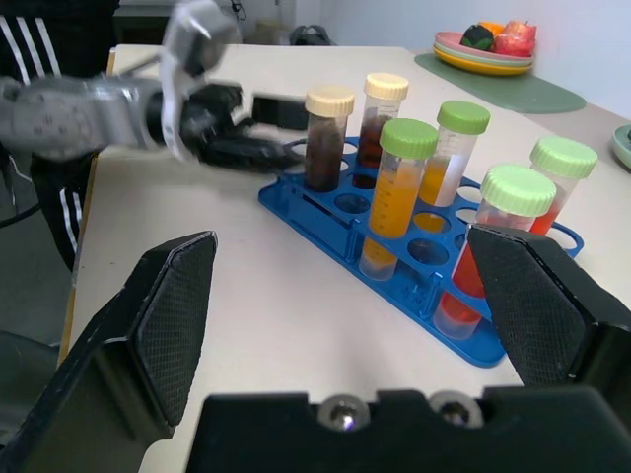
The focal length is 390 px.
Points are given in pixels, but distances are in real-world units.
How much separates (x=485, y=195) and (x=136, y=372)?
18.9 centimetres

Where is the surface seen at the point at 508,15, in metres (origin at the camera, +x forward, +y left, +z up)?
(0.773, -0.392, 0.443)

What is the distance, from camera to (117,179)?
1.218 feet

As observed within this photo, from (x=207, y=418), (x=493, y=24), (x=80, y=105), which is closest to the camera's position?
(x=207, y=418)

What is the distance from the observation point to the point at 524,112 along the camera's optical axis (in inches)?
24.20

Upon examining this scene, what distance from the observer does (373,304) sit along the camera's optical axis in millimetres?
277

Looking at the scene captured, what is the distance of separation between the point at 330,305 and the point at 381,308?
0.04 m

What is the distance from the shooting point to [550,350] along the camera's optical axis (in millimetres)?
70

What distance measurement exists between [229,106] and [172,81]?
2.04 inches

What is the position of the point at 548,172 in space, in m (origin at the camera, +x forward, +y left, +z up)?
(0.229, -0.140, 0.038)

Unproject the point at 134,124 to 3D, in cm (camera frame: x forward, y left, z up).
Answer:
(30.2, 13.9, 8.7)

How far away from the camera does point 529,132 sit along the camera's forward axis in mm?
549

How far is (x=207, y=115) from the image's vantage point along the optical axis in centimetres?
29.8

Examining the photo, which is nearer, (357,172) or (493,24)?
(357,172)

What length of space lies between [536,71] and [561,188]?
65.2cm

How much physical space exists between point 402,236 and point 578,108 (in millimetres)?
578

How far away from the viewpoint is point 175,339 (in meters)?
0.07

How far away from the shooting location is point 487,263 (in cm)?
9.4

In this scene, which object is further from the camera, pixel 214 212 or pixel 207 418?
pixel 214 212

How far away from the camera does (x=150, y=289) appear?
0.07m

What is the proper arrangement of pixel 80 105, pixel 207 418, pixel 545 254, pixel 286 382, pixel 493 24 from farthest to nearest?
pixel 493 24 > pixel 80 105 > pixel 286 382 > pixel 545 254 > pixel 207 418

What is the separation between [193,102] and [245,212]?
100mm
